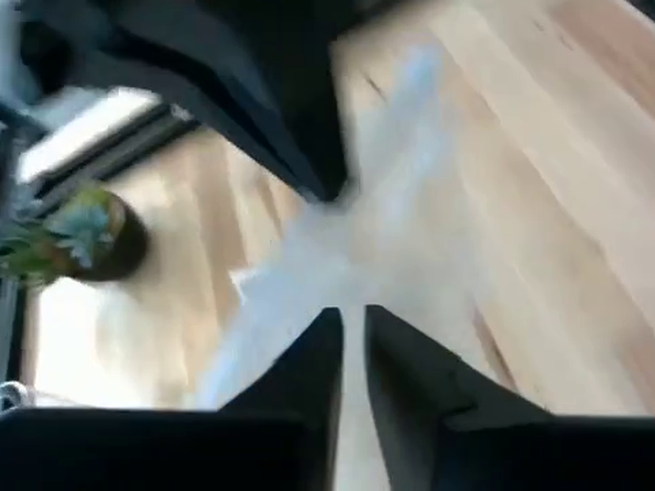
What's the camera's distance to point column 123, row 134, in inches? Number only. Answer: 23.8
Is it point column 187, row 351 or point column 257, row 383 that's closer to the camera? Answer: point column 257, row 383
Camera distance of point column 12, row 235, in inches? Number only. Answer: 16.5
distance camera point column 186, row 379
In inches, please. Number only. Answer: 16.1
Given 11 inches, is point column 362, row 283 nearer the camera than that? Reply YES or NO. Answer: NO
